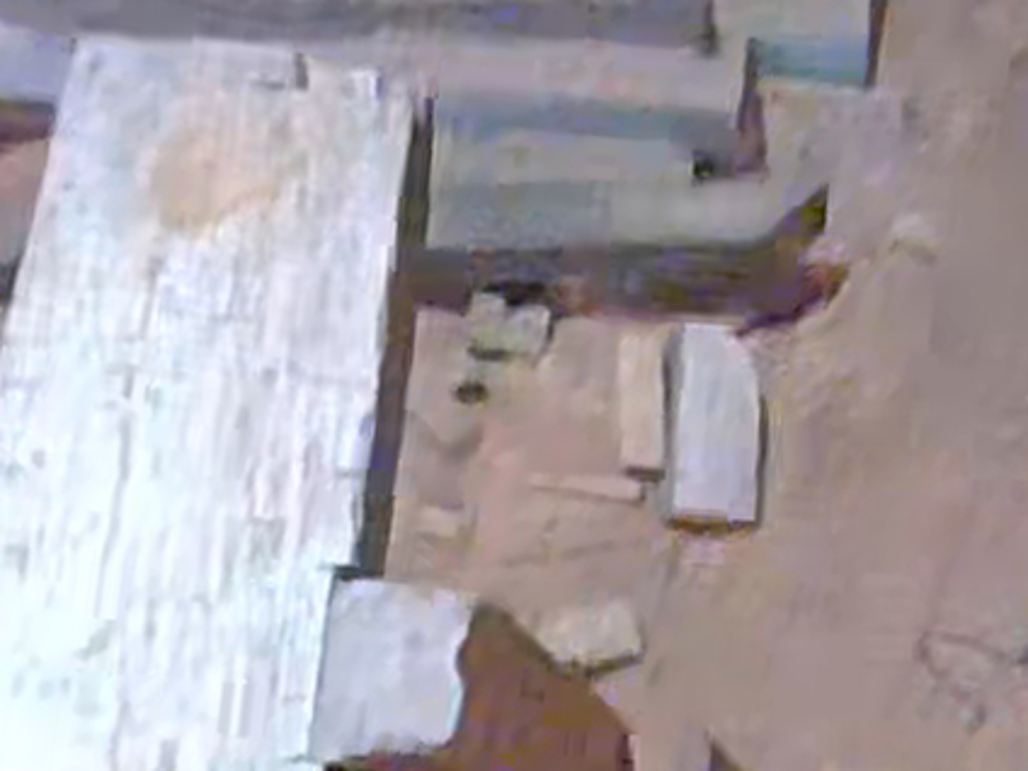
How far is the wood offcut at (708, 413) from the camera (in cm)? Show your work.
Endpoints: (716, 324), (710, 528)
Real size ≈ 18.4 cm
Size in pixels = √((716 − 710)² + (528 − 324)²) = 204 px
Focal length ≈ 1860 px
Depth = focal length × real size ÷ size in pixels = 1860 × 18.4 ÷ 204 = 167.8 cm
